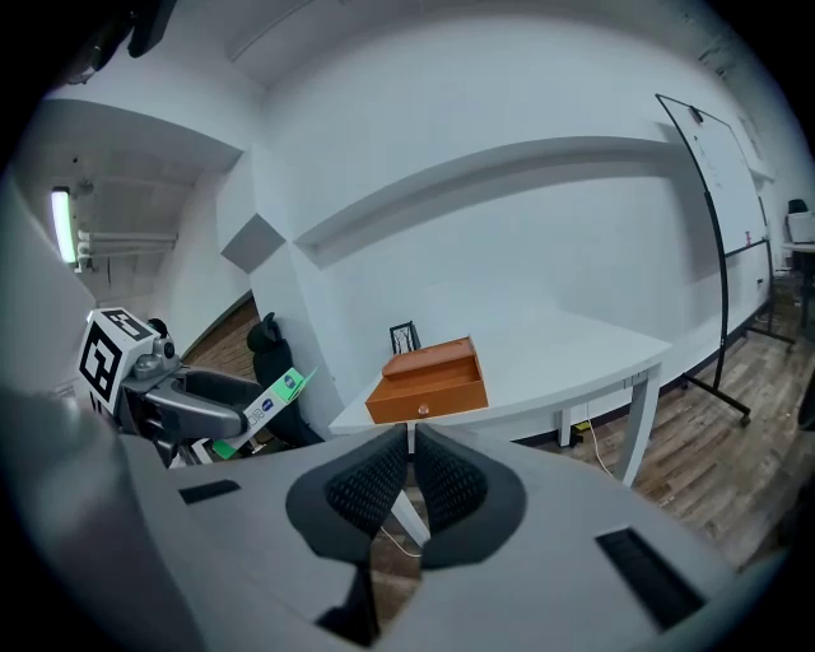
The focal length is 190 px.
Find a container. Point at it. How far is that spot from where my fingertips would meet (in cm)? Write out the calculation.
Where the fingertips would meet: pixel (397, 418), depth: about 10.7 cm
Container: pixel (431, 380), depth: about 48.8 cm
Forward = object depth - fingertip depth = 48.8 - 10.7 = 38.1 cm
Right of the fingertips: about 6.3 cm
Down from the fingertips: about 8.3 cm
Total distance = sqrt(forward^2 + right^2 + down^2) = sqrt(38.1^2 + 6.3^2 + 8.3^2) = 39.5 cm
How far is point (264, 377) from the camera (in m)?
0.93
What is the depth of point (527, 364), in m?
0.43
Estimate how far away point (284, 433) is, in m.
0.86
